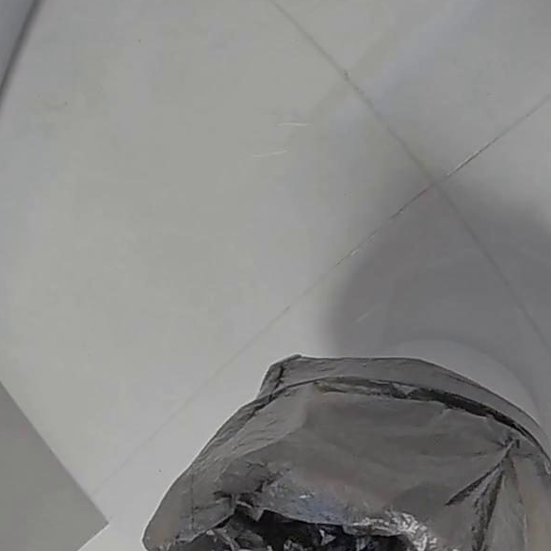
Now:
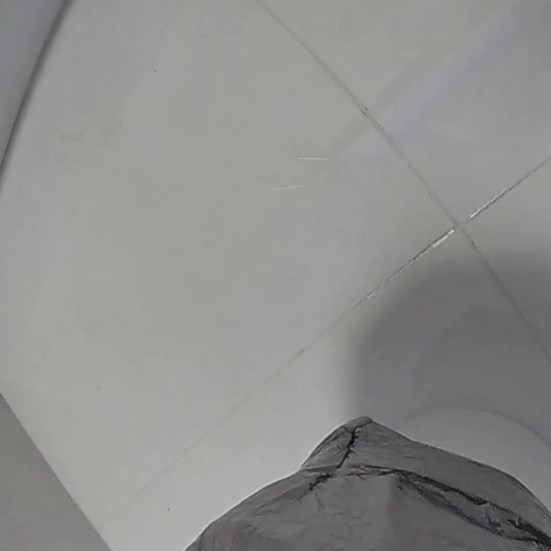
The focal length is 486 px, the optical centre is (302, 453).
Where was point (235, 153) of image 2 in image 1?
[220, 118]
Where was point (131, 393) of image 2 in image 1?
[120, 357]
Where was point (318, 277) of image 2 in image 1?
[302, 236]
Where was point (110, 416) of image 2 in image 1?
[100, 382]
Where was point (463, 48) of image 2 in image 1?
[439, 16]
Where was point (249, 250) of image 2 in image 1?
[234, 212]
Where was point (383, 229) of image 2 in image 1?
[364, 189]
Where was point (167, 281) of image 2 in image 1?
[154, 245]
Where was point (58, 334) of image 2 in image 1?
[46, 303]
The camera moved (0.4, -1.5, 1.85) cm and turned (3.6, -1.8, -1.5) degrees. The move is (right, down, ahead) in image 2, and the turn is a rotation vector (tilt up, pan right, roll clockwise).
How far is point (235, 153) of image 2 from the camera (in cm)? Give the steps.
In image 1: (220, 118)
Lens distortion: too large to triangulate
Estimated depth ~ 37.0 cm
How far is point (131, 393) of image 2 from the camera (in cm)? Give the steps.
In image 1: (120, 357)
Lens distortion: too large to triangulate
Estimated depth ~ 59.1 cm
